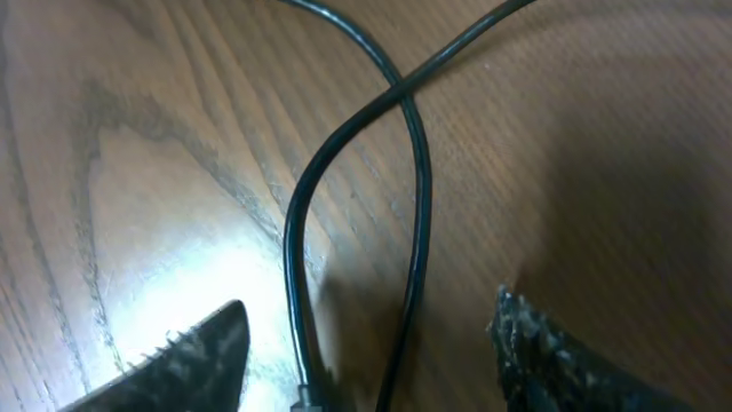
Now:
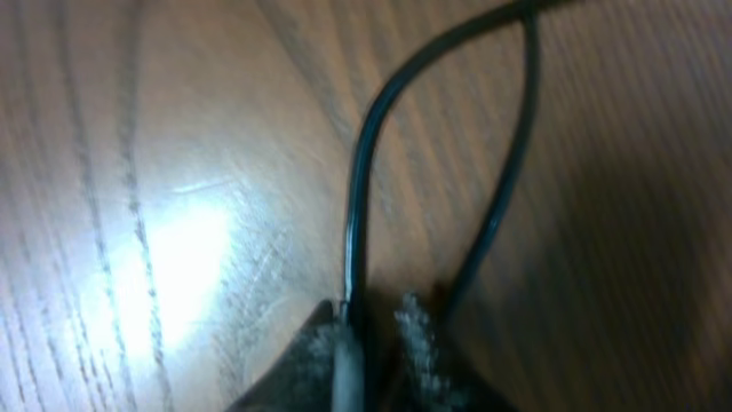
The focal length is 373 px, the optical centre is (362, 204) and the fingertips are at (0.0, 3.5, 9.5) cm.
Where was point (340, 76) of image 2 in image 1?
[260, 186]
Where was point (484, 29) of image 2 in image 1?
[371, 119]
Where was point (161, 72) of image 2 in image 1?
[111, 213]
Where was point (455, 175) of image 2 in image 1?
[378, 249]
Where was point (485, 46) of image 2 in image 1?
[375, 131]
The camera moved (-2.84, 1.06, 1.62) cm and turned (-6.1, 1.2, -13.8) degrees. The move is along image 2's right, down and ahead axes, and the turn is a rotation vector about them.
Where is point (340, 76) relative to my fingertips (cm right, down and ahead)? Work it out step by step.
Match in image 1: (260, 186)
Lens distortion: small
Without the rotation = (260, 186) rotated by (6.1, -1.2, 13.8) degrees = (262, 121)
Disparity in x = 262 − 340 = -78 px
Pixels from centre = 262 − 362 = -100 px
Depth = (focal length × move right − pixels from centre × move ahead) / disparity = (373 × (-2.84) − (-100) × 1.62) / (-78) = (-1059.32 − (-162)) / (-78) = -897.32 / (-78) = 11.5 cm
Right of the camera = (x − centre x) × depth / focal length = (340 − 362) × 11.5 / 373 = -0.7 cm
Down from the camera = (y − centre y) × depth / focal length = (76 − 204) × 11.5 / 373 = -3.9 cm
Offset = (right, down, depth) − fingertips = (-0.7, -3.9, 11.5) − (0.0, 3.5, 9.5) = (-0.7, -7.4, 2.0) cm
Between the fingers? no
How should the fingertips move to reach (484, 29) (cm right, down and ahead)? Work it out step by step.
Match in image 1: (371, 119)
Lens distortion: small
Without the rotation = (371, 119) rotated by (6.1, -1.2, 13.8) degrees = (389, 80)
Disparity in x = 389 − 484 = -95 px
Pixels from centre = 389 − 362 = 27 px
Depth = (focal length × move right − pixels from centre × move ahead) / disparity = (373 × (-2.84) − 27 × 1.62) / (-95) = (-1059.32 − 43.74) / (-95) = -1103.06 / (-95) = 11.6 cm
Right of the camera = (x − centre x) × depth / focal length = (484 − 362) × 11.6 / 373 = 3.8 cm
Down from the camera = (y − centre y) × depth / focal length = (29 − 204) × 11.6 / 373 = -5.4 cm
Offset = (right, down, depth) − fingertips = (3.8, -5.4, 11.6) − (0.0, 3.5, 9.5) = (3.8, -8.9, 2.1) cm
Between the fingers? no
